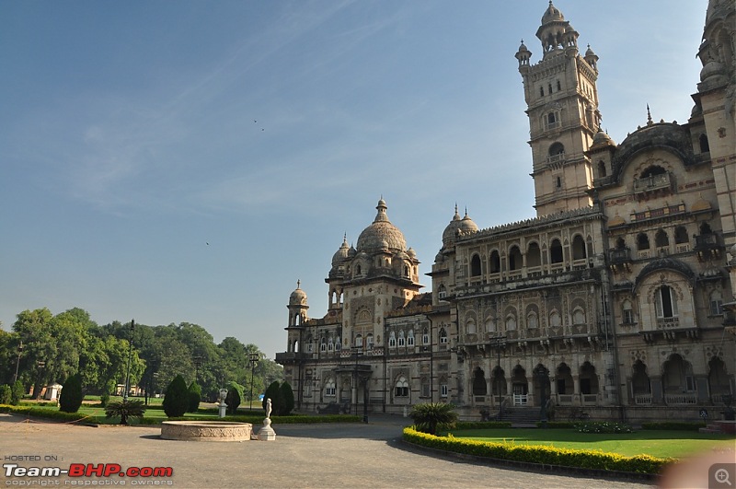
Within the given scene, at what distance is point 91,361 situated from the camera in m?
76.0

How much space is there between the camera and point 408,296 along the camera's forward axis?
62625 mm

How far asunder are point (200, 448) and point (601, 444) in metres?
16.3

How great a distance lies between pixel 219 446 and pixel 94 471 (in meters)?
8.61

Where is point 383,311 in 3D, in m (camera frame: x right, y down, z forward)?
(1.60, 7.08, 59.22)

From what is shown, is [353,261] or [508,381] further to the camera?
[353,261]

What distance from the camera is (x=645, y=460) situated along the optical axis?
16.9 metres

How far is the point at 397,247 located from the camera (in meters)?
64.1

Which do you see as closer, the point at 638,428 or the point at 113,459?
the point at 113,459

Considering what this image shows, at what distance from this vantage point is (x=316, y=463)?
19.4m

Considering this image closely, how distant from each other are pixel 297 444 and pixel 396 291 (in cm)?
3559

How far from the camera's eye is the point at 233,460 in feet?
63.2

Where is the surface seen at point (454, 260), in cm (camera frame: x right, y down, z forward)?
(758, 138, 4950)

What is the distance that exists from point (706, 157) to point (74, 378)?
4448cm

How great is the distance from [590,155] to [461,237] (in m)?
12.0

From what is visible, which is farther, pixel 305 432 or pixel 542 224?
pixel 542 224

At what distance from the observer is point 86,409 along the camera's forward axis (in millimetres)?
46406

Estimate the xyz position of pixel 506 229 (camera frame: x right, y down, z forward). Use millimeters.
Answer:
(10940, -1163, 44375)

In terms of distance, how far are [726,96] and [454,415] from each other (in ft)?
84.0

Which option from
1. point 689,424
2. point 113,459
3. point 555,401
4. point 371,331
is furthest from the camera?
point 371,331

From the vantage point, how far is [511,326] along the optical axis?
42.3 m

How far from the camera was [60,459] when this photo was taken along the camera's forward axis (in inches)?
709

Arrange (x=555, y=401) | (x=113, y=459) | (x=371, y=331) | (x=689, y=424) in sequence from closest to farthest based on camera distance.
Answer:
(x=113, y=459) < (x=689, y=424) < (x=555, y=401) < (x=371, y=331)
